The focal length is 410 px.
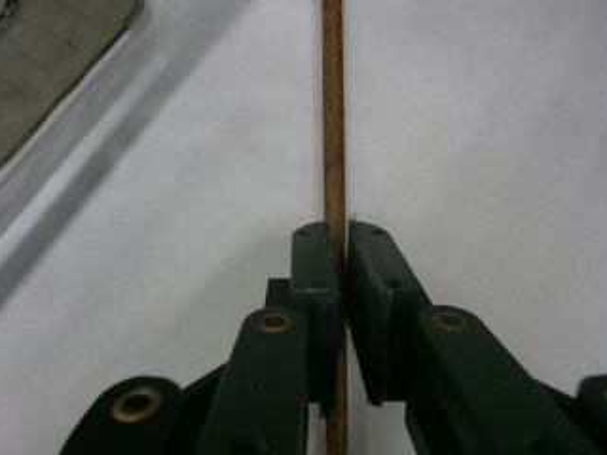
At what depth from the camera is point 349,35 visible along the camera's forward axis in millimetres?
133

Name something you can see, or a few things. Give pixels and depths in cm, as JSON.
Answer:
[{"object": "single wooden chopstick", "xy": [334, 124], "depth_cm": 12.4}, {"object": "white bench", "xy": [516, 143], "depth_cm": 12.5}]

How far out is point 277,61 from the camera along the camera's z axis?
0.129 m

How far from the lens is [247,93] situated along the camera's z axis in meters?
0.126

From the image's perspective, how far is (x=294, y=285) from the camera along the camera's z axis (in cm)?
7.5

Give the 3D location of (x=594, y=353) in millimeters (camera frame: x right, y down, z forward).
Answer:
(78, 34, 109)

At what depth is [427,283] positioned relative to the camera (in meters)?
0.113

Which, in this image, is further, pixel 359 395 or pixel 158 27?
pixel 158 27

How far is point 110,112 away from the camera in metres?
0.122

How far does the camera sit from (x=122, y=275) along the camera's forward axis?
11.0 cm

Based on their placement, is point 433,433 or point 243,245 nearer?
point 433,433

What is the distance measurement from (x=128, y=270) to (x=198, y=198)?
1.06 inches

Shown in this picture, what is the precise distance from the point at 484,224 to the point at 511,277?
0.016 m

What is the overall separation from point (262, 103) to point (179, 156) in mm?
30

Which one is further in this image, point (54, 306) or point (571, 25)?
point (571, 25)

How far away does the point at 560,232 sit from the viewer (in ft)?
0.387

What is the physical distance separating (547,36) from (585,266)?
0.077m

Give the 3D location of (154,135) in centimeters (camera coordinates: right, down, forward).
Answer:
(-4.4, -2.7, 12.1)
